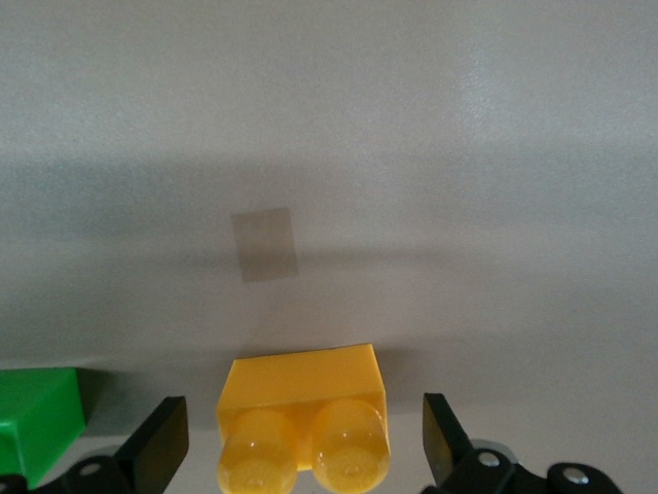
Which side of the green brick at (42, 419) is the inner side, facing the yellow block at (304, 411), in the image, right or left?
right

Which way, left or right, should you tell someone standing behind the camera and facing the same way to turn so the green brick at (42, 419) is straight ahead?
left

